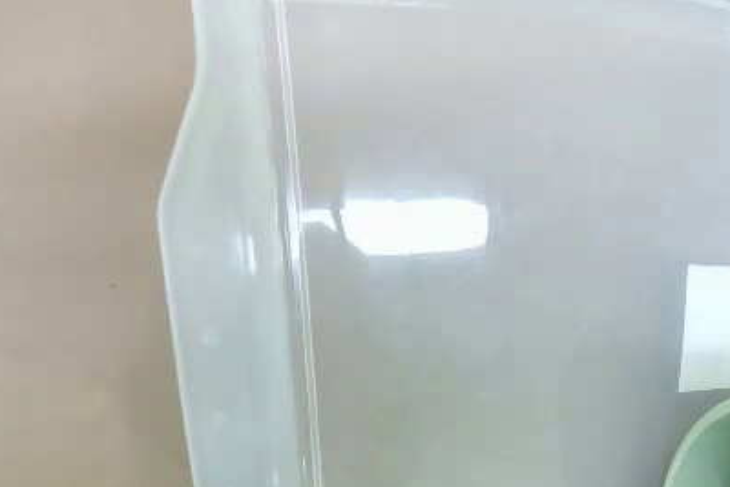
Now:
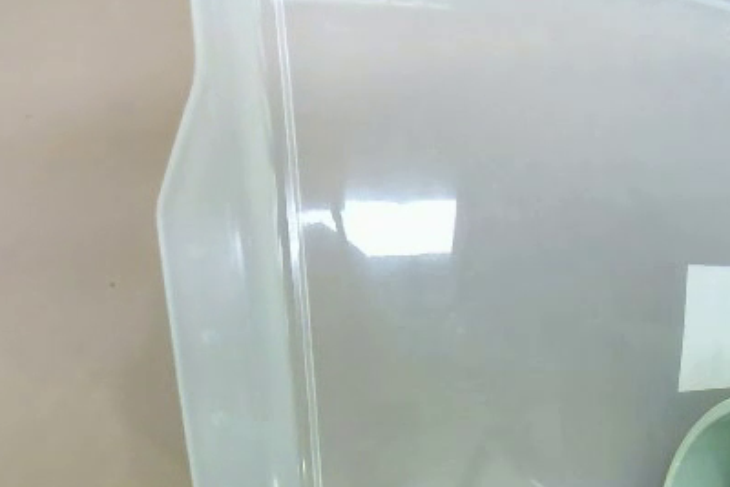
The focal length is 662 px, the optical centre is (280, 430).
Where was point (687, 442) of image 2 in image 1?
[688, 443]
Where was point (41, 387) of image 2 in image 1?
[41, 388]
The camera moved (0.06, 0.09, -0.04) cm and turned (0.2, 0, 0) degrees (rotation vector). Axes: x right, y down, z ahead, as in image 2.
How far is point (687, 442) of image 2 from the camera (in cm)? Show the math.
Same point in image 1: (688, 443)
Lens distortion: too large to triangulate
Depth ≈ 17.6 cm
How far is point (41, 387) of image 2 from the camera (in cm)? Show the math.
Same point in image 1: (41, 388)
Lens distortion: too large to triangulate
Depth ≈ 18.2 cm
